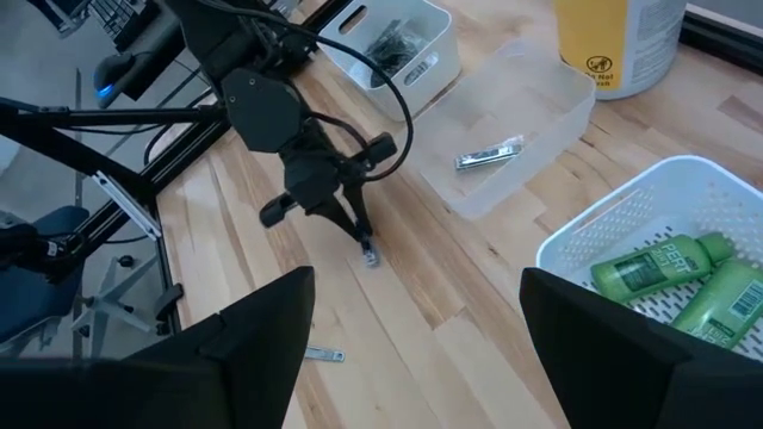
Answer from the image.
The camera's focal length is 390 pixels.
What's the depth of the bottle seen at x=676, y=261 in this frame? 30.7 centimetres.
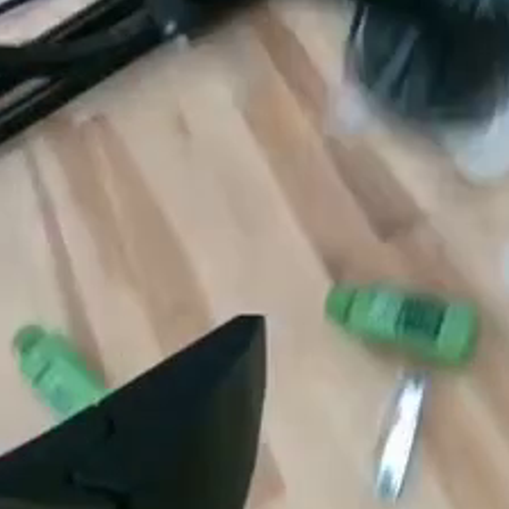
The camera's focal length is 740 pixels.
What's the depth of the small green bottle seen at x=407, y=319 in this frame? 46.5 centimetres.
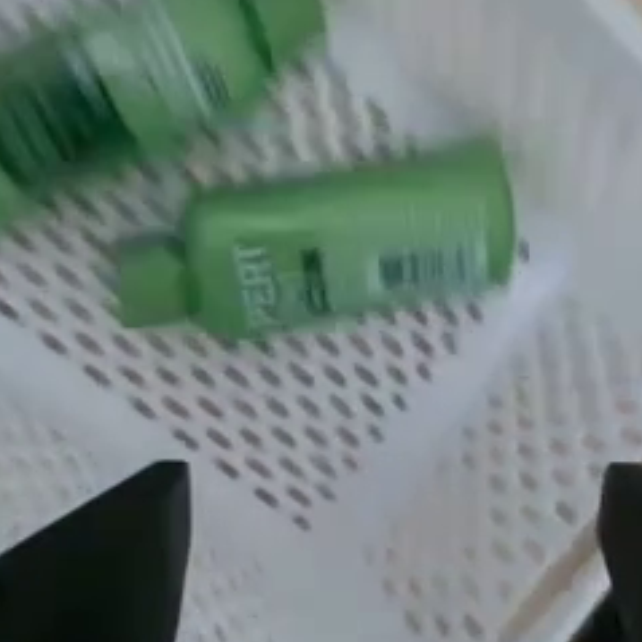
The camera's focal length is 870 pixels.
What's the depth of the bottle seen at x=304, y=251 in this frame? 20.4 centimetres.
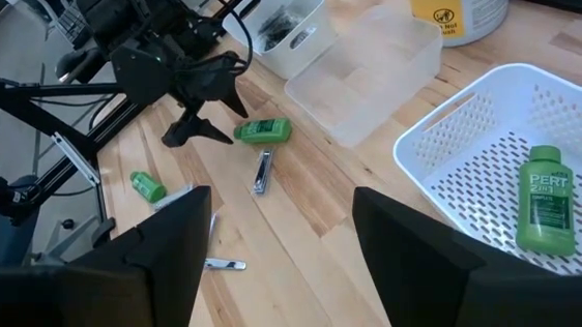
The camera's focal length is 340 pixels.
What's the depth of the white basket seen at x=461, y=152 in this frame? 36.4 centimetres.
